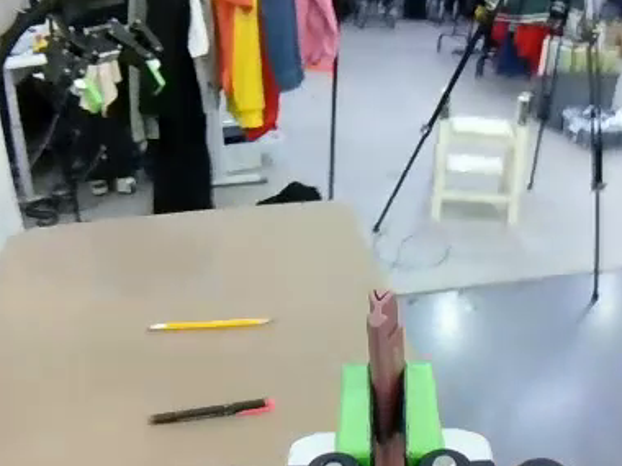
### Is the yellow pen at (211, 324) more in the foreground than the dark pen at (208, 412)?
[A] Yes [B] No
[B] No

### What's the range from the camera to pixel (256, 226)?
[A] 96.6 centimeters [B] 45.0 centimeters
[A] 96.6 centimeters

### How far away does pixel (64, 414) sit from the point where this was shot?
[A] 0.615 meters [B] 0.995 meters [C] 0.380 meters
[A] 0.615 meters

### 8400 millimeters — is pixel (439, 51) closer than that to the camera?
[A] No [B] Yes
[B] Yes

